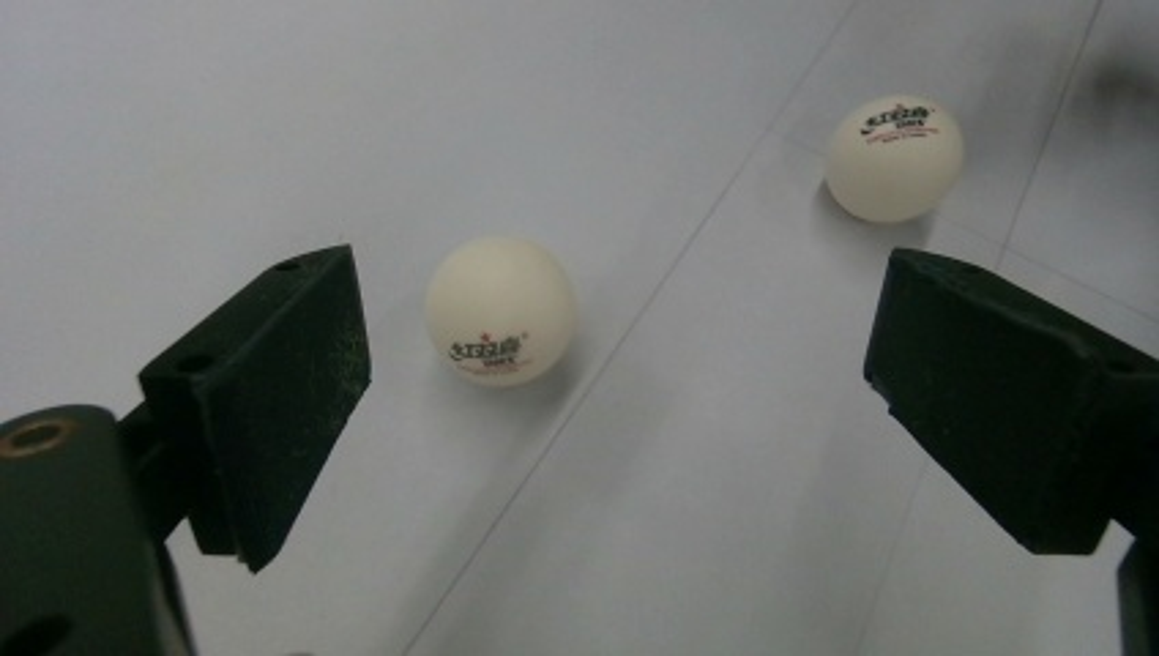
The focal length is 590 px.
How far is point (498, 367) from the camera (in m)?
0.144
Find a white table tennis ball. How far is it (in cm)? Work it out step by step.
Pixel: (895, 157)
Edges: (895, 97), (895, 220)
Size in the image = 220 - 97 = 123 px
Real size ≈ 3.7 cm
Depth = focal length · real size / size in the image = 590 · 3.7 / 123 = 17.7 cm
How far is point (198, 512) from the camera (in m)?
0.067
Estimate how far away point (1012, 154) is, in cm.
22.8
